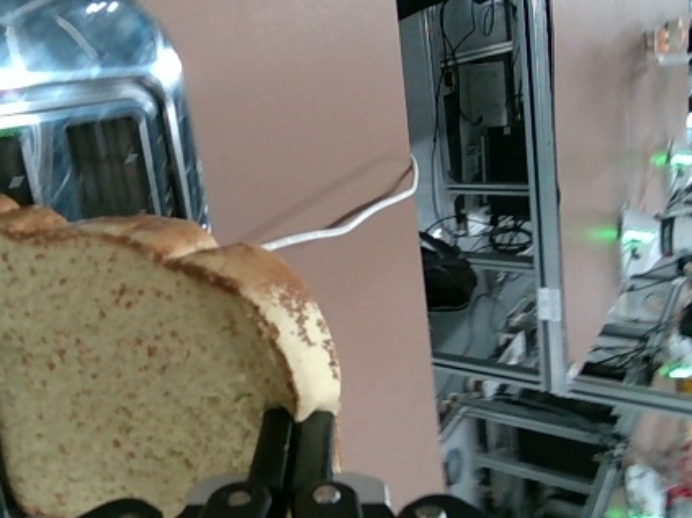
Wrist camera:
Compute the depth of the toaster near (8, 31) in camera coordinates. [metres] 0.209 meters
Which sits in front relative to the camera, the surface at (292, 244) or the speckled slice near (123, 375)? the speckled slice near (123, 375)
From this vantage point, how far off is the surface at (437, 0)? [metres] 1.554 meters
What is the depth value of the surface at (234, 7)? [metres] 0.540 meters
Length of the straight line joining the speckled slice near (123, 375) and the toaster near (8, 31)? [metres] 0.126 meters
